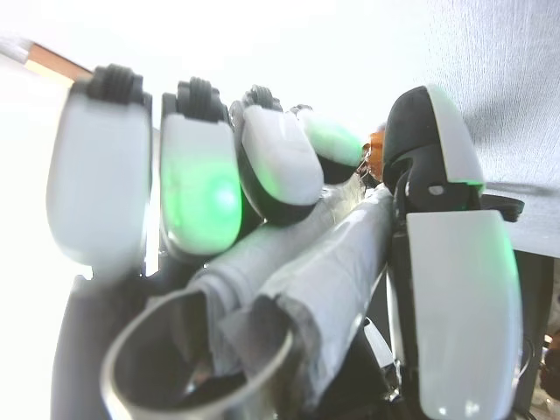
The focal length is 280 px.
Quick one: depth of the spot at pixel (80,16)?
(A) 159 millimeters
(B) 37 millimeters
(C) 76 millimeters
A
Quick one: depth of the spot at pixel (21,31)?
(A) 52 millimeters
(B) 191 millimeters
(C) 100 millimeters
B
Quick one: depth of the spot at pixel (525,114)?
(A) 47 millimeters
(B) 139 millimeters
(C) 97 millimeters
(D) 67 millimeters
B
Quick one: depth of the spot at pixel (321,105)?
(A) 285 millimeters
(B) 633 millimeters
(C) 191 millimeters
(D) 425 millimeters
C
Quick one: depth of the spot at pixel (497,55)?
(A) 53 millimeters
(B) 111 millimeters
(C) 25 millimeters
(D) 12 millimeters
B
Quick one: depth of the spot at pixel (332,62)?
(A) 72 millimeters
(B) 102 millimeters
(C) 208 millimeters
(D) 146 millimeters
D
